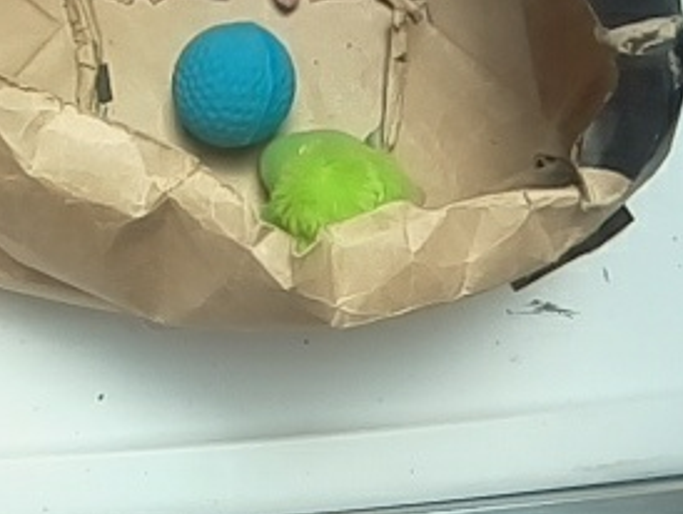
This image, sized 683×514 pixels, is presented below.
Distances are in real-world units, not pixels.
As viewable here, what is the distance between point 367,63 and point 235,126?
0.212 ft

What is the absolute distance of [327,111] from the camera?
12.01 inches

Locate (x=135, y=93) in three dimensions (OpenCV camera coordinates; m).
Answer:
(-0.072, -0.059, 0.291)

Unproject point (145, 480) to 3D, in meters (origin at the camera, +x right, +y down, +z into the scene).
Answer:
(-0.066, 0.078, 0.280)

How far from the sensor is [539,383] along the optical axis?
316 millimetres

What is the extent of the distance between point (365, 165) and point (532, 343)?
105 millimetres

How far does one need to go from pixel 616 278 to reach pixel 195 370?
0.157 m

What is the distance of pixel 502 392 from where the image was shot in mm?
312

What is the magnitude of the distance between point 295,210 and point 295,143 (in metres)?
0.027

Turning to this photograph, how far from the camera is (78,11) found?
289 millimetres

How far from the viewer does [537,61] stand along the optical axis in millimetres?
314

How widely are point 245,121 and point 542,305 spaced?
0.129 metres

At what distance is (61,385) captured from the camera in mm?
278

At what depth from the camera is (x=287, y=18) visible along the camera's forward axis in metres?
0.306

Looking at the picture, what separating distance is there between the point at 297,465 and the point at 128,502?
2.42 inches

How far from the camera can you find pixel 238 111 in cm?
26.8

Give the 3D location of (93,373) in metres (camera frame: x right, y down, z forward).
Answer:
(-0.085, 0.041, 0.281)

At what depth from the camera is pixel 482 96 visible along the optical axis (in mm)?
315
